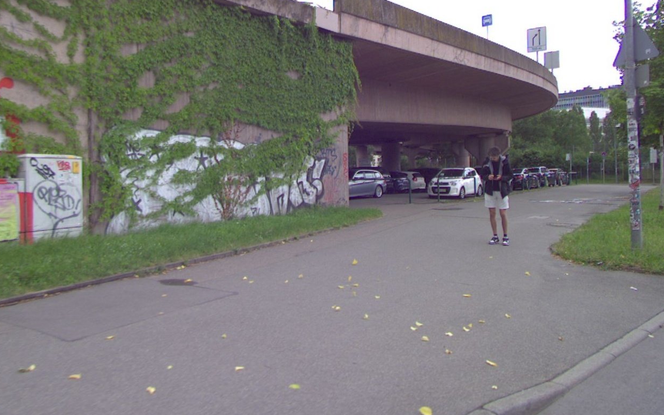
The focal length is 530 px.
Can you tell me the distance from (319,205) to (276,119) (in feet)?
10.0

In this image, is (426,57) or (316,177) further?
(426,57)

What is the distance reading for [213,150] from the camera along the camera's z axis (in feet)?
41.5

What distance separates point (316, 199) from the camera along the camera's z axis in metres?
16.2

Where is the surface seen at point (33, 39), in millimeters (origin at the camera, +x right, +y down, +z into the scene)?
(-5189, -2804, 8610)

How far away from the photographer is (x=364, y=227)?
41.7ft

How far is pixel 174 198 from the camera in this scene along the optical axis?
1168 cm

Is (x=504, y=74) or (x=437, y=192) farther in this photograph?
(x=504, y=74)

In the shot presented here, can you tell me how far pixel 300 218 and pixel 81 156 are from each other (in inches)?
216

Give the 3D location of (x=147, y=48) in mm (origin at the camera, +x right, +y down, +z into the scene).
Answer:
(-3937, -3252, 10824)

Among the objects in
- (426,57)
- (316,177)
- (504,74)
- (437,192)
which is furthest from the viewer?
(504,74)

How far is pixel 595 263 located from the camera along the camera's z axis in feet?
28.3

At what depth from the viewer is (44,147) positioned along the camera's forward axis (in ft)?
28.9

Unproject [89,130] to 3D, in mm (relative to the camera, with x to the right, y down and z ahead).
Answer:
(-4663, -1406, 9710)

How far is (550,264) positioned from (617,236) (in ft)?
8.85

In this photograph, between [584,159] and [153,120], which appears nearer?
[153,120]

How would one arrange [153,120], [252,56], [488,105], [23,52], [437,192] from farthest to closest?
[488,105] > [437,192] > [252,56] > [153,120] > [23,52]

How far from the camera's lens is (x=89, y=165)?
9.66 metres

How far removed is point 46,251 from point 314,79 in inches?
399

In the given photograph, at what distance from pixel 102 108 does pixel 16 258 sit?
13.3 ft

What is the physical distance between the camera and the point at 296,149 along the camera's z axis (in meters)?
15.1

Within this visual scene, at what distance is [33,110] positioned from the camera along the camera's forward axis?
28.1ft

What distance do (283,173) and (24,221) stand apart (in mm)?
7683
